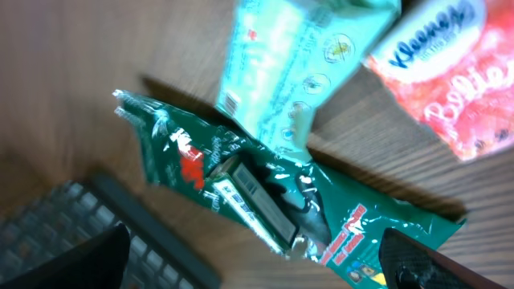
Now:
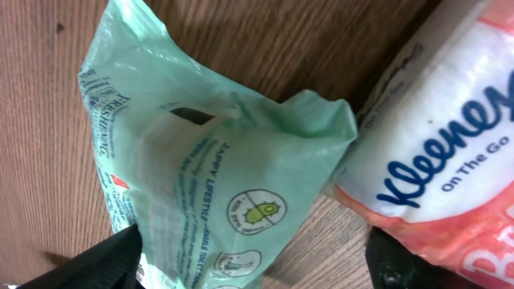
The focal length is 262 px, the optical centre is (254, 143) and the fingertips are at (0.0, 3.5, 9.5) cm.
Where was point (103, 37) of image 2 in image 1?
out of view
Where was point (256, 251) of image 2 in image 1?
[327, 78]
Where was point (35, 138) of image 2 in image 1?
out of view
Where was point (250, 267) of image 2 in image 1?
[320, 87]
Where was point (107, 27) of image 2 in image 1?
out of view
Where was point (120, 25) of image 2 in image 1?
out of view
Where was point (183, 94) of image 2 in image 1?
out of view
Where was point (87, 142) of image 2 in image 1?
out of view
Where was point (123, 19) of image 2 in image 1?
out of view
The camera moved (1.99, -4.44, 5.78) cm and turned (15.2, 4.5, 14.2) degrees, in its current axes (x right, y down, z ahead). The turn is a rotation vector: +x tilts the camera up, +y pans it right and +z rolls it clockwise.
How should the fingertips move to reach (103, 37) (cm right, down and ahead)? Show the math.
In image 1: out of view, so can't triangulate
Depth by eye ≈ 8.0 cm
Right of the camera = (x - centre x) · depth / focal length = (103 - 254) · 8.0 / 262 = -4.6 cm
Down from the camera = (y - centre y) · depth / focal length = (37 - 143) · 8.0 / 262 = -3.2 cm
From the fingertips = (right, down, depth) - fingertips = (-4.6, -3.2, 8.0) - (0.0, 3.5, 9.5) = (-4.6, -6.7, -1.5) cm
If I closed now, would that point be between the fingertips? no
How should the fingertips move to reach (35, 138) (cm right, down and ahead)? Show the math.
In image 1: out of view, so can't triangulate
Depth by eye ≈ 12.7 cm
Right of the camera ≈ -10.8 cm
Down from the camera ≈ -0.3 cm
From the fingertips = (right, down, depth) - fingertips = (-10.8, -0.3, 12.7) - (0.0, 3.5, 9.5) = (-10.8, -3.8, 3.2) cm
If I closed now, would that point be between the fingertips? no
